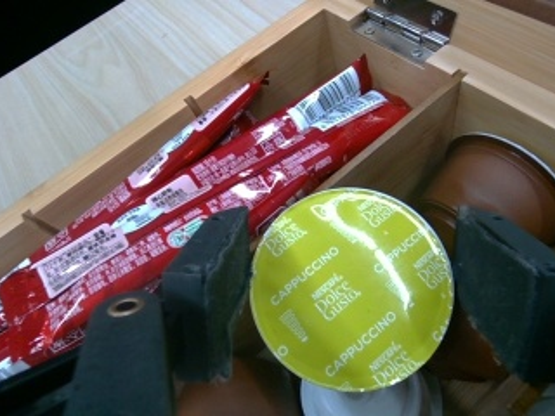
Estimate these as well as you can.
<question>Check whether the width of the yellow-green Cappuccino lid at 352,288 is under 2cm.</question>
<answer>no</answer>
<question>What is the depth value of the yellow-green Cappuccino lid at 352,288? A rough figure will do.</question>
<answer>roughly 3in</answer>
